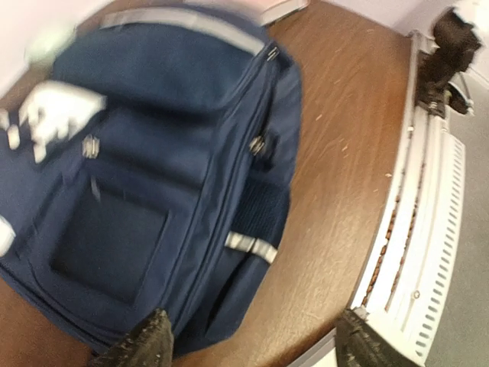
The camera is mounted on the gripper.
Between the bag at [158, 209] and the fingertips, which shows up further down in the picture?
The fingertips
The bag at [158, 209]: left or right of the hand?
Left
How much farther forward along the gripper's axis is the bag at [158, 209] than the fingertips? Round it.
10 cm
